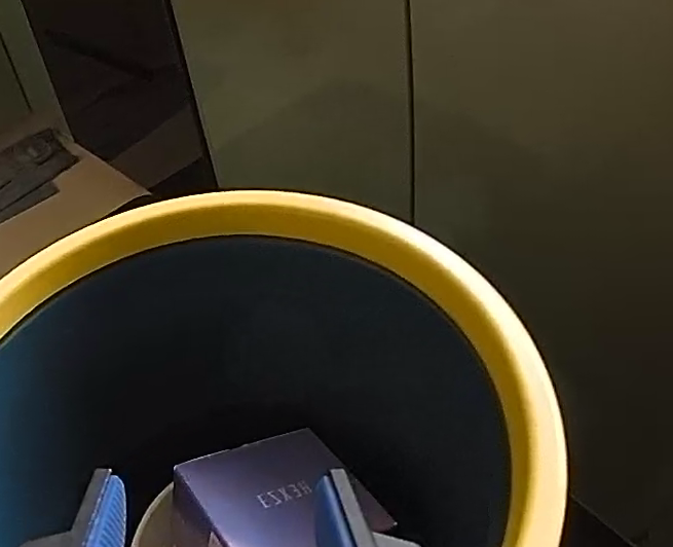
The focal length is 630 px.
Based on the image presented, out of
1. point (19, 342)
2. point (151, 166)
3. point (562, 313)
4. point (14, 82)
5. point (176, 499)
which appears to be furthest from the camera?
point (14, 82)

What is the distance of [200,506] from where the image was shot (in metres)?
0.262

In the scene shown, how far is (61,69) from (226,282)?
3.840 ft

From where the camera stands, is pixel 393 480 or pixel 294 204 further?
pixel 393 480

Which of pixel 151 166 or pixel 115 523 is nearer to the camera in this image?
pixel 115 523

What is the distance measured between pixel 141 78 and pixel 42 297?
2.724 feet

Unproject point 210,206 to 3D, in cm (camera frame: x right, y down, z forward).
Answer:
(-5.3, -2.9, 26.6)

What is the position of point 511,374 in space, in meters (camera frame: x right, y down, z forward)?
(0.058, 0.032, 0.201)

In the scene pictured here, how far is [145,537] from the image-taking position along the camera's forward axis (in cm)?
30.2

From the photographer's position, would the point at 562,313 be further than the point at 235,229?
Yes

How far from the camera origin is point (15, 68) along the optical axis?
4.770ft

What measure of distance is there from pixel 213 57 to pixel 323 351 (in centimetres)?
62.6

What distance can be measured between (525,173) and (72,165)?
4.253 feet

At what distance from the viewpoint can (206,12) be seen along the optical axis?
0.748 meters

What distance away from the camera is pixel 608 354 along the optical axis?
0.583 metres

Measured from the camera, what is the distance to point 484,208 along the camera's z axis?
24.06 inches

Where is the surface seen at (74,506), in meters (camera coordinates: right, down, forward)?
(-0.125, 0.113, 0.272)

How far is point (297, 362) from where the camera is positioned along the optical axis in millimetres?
295

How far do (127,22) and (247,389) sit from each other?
2.606 feet

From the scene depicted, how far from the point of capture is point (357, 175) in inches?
28.85

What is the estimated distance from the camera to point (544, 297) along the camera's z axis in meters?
0.615

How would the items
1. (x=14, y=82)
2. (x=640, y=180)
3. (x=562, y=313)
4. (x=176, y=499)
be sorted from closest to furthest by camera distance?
(x=176, y=499) → (x=640, y=180) → (x=562, y=313) → (x=14, y=82)

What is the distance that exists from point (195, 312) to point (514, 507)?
0.168m
